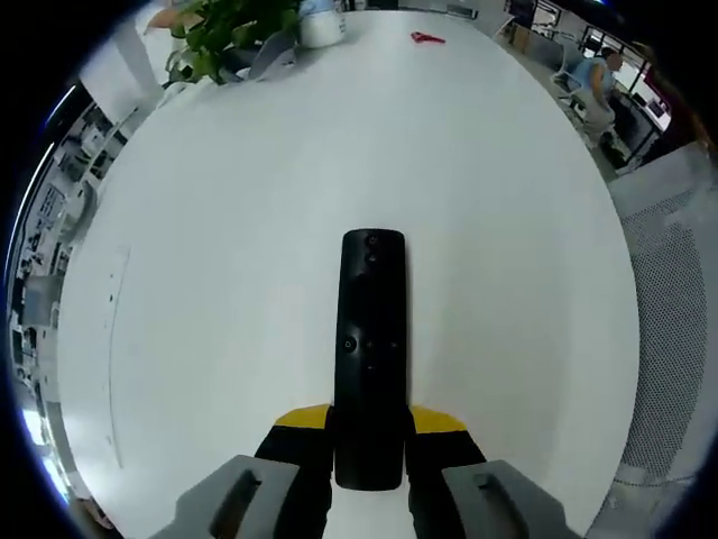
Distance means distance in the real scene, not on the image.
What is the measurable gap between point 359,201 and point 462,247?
8.0 centimetres

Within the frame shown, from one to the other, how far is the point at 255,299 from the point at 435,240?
0.128 metres

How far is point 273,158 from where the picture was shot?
0.184 metres

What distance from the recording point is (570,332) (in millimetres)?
128

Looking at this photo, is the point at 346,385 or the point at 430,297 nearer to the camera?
the point at 346,385

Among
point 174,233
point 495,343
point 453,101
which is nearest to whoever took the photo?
point 495,343

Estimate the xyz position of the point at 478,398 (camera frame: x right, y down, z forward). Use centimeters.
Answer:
(6.5, 6.7, 12.3)

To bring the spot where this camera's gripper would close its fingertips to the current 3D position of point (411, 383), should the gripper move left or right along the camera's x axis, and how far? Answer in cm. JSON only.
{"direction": "right", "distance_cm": 2.5}

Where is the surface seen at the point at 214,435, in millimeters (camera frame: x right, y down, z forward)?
(-117, 109, 122)

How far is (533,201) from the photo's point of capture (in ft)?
0.517

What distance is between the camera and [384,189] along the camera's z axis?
0.165m

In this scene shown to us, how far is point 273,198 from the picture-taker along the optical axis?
0.559 feet

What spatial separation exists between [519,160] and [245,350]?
0.284m

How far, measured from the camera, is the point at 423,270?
147 millimetres

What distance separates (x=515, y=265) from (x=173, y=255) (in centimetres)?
29.1

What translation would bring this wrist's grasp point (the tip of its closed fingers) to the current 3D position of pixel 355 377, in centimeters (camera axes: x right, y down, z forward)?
(-0.5, -0.8, -1.8)

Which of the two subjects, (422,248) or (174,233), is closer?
(422,248)

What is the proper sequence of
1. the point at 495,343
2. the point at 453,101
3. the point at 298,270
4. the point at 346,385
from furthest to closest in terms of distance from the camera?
the point at 453,101 → the point at 298,270 → the point at 495,343 → the point at 346,385

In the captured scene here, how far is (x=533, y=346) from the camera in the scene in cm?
12.8

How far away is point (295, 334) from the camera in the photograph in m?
0.140

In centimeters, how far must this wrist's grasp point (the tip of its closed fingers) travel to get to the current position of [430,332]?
4.6

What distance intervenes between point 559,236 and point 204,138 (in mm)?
425

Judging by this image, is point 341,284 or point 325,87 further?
point 325,87

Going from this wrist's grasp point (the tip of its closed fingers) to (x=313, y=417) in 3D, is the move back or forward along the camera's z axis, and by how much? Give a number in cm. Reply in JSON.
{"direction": "back", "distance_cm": 3.5}

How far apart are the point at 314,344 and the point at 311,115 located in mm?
233

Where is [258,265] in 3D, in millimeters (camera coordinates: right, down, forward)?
(-80, -16, 155)

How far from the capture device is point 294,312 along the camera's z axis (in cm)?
14.4
